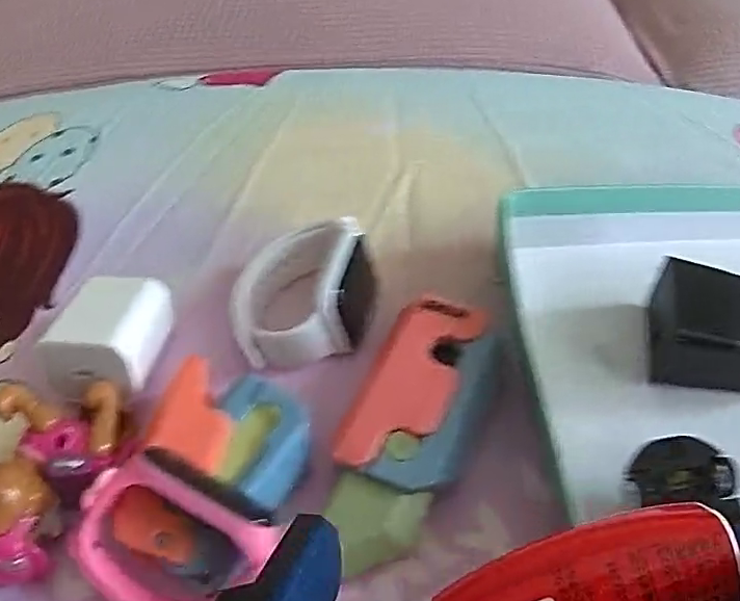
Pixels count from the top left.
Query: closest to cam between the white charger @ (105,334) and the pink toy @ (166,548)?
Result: The pink toy.
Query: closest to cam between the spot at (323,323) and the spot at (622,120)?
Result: The spot at (323,323).
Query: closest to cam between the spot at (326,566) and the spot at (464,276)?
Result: The spot at (326,566).
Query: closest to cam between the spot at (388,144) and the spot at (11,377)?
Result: The spot at (11,377).
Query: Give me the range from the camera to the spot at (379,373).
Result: 21.2 centimetres.
